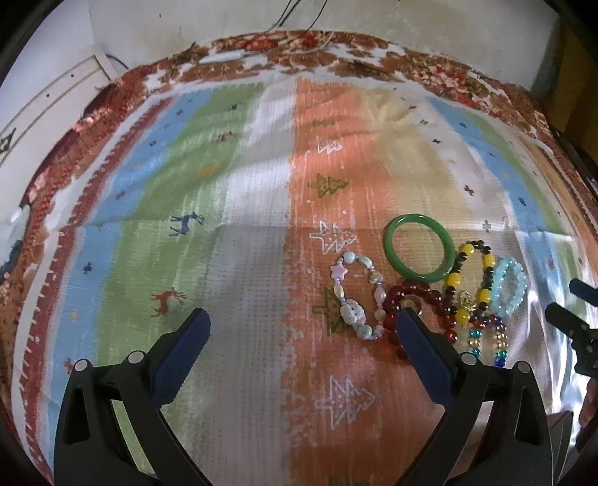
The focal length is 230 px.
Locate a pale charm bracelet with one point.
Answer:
(356,299)

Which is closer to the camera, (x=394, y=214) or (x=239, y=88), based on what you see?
(x=394, y=214)

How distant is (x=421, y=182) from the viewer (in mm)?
245

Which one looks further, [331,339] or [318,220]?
[318,220]

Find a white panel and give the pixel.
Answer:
(45,100)

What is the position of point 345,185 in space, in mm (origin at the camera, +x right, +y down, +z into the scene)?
(46, -66, 239)

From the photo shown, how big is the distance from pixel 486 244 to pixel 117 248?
0.408 m

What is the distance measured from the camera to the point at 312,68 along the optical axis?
1.552 ft

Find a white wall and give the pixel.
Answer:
[224, 18]

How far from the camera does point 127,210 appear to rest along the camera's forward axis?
0.218 m

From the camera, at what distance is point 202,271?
181mm

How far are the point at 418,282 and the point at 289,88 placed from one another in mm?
414

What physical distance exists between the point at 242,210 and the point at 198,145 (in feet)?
0.512

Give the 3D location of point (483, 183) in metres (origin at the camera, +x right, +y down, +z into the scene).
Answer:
(0.263, -0.092, 0.251)

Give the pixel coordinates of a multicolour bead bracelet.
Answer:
[486, 338]

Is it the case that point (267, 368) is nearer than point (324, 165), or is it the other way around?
point (267, 368)

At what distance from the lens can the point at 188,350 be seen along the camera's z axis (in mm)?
80

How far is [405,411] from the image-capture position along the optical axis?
0.123 meters

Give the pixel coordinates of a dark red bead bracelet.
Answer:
[418,310]

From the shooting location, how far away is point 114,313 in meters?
0.154

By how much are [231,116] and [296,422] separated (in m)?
0.403

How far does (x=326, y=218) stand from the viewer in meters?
0.216

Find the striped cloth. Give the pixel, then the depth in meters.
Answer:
(261, 269), 0.184 meters
